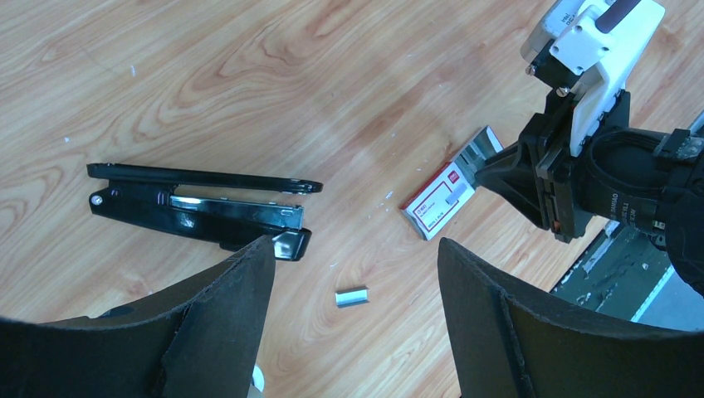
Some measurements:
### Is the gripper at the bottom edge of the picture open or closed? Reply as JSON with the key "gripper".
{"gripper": "open"}

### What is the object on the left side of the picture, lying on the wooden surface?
It is a black stapler.

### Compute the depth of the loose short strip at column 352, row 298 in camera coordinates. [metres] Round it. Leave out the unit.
0.32

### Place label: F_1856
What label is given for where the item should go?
F_1856

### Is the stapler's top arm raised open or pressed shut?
Raised open

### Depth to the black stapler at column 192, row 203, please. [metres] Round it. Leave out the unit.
0.25

